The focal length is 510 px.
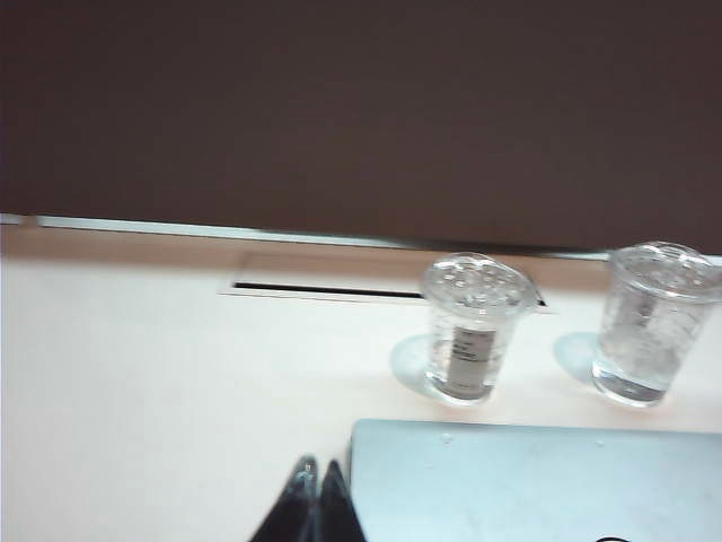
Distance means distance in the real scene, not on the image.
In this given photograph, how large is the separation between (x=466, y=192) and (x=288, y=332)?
12.52 inches

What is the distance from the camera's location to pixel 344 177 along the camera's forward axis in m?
0.688

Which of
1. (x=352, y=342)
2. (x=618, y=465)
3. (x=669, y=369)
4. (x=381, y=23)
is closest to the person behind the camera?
(x=618, y=465)

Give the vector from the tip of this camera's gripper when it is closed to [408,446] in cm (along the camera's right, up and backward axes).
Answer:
(3.8, -9.1, -28.4)

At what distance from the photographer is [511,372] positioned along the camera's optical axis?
1.642ft

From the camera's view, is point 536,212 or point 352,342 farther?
point 536,212

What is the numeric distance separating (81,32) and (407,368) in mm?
539

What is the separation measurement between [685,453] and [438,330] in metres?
0.206

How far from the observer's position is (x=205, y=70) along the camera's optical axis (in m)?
0.620

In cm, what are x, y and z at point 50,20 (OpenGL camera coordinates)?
(-37.2, 29.2, -59.4)

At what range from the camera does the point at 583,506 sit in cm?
34.1

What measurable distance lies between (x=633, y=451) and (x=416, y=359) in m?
0.200

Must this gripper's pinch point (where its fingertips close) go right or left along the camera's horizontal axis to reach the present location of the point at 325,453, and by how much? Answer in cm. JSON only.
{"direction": "left", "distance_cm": 2.6}

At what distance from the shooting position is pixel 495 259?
0.732 meters

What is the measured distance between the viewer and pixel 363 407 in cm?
44.3

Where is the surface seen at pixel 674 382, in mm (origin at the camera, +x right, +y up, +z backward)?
(296, -107, -503)

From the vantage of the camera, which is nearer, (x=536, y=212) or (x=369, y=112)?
(x=369, y=112)

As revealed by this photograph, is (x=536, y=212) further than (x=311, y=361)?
Yes

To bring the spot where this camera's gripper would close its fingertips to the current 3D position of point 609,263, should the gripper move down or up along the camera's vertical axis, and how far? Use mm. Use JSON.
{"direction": "up", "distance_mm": 46}

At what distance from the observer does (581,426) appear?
0.439m

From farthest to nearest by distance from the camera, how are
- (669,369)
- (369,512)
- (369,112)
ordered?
(369,112) > (669,369) > (369,512)

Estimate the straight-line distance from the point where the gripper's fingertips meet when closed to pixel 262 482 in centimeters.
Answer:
30.4

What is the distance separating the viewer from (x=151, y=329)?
53.0cm

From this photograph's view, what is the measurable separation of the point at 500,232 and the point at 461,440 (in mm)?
403

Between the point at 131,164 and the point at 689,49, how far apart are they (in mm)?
704

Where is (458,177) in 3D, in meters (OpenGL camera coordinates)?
(0.118, 0.126, -0.685)

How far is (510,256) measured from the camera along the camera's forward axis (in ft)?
2.424
